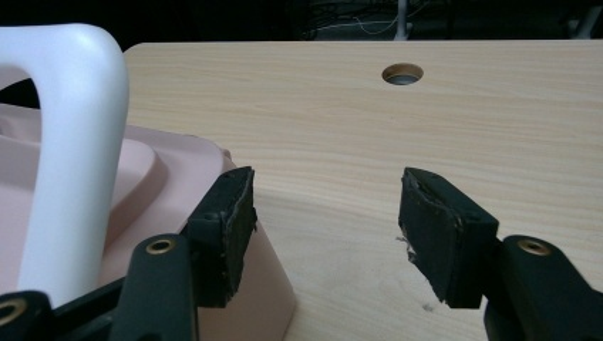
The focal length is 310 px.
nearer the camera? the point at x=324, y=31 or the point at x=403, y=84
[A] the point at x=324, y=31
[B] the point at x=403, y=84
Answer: B
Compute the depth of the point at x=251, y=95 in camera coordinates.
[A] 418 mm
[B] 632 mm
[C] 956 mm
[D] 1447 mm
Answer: A
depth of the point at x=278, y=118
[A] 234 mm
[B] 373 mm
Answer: B
